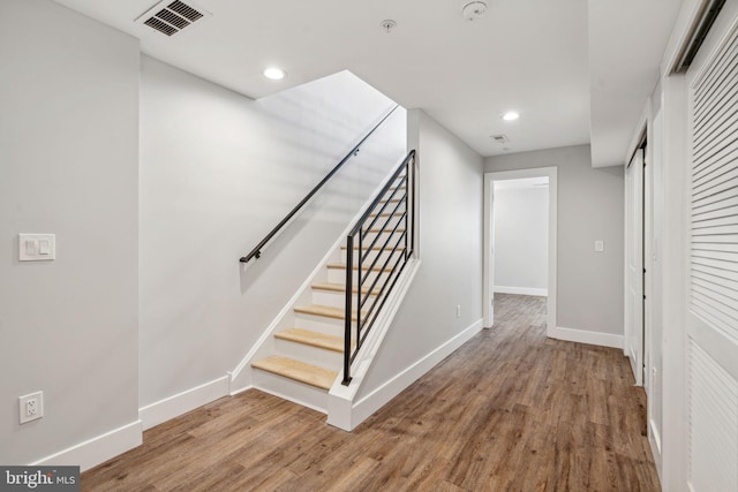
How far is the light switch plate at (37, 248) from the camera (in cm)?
160.7
